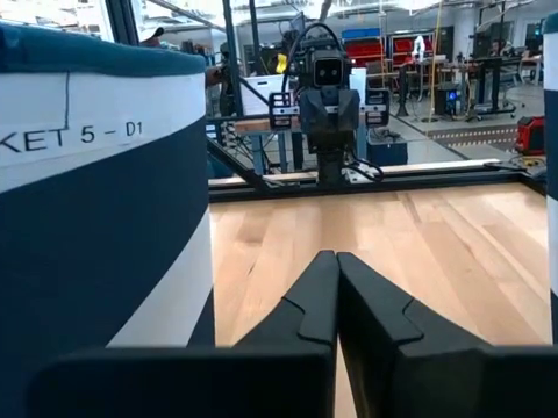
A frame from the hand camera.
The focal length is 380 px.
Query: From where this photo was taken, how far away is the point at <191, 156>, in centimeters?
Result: 21.0
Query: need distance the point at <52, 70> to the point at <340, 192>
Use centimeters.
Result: 68.8
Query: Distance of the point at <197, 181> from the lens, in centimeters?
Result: 22.8
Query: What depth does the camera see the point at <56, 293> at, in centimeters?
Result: 11.1
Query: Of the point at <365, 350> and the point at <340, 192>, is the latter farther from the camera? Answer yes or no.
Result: Yes
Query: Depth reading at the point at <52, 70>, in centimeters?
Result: 10.0
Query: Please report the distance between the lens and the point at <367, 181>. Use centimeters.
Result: 75.4
